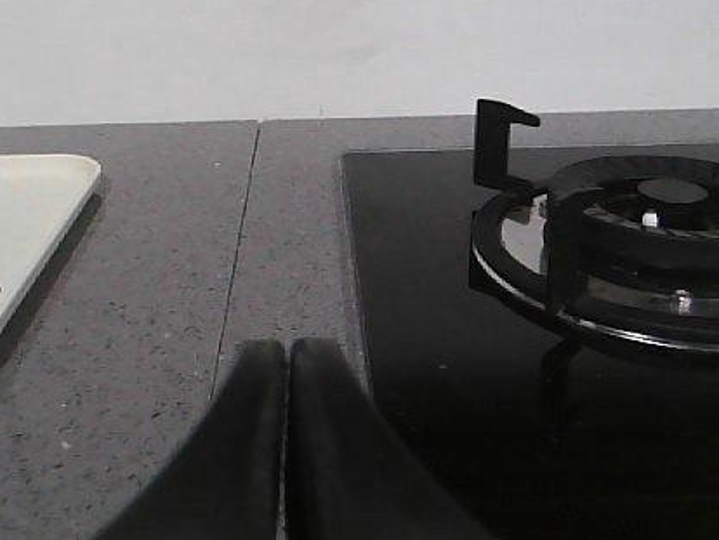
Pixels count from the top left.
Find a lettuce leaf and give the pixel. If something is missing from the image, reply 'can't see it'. can't see it
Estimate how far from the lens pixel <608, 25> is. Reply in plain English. 670 mm, roughly.
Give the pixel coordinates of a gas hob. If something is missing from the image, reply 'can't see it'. <655, 233>
